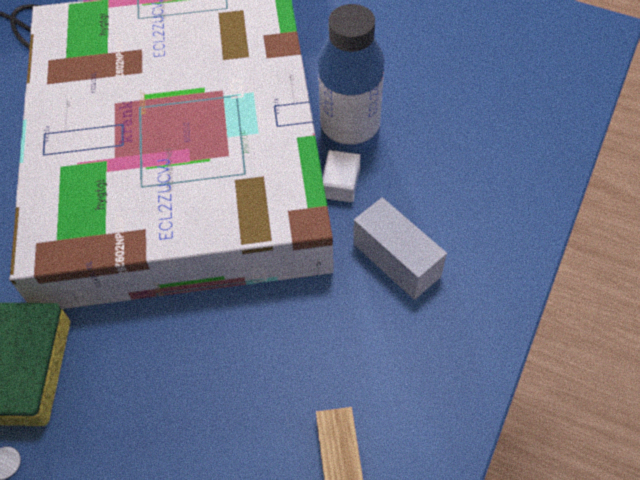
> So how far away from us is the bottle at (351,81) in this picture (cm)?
The bottle at (351,81) appears at a camera distance of 50.2 centimetres.
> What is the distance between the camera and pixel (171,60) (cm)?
From where the picture was taken, pixel (171,60) is about 56.1 centimetres away.
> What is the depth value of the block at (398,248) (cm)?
From the lens, the block at (398,248) is about 49.1 centimetres away.
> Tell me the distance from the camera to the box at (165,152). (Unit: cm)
Relative to the camera, the box at (165,152) sits at a depth of 51.6 centimetres.
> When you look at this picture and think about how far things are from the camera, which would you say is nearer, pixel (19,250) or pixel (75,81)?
From the camera's viewpoint, the closer of pixel (19,250) and pixel (75,81) is pixel (19,250).
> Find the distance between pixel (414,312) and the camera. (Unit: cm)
Pixel (414,312) sits 50.2 centimetres from the camera.
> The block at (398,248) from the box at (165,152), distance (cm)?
The block at (398,248) and the box at (165,152) are 17.2 centimetres apart.
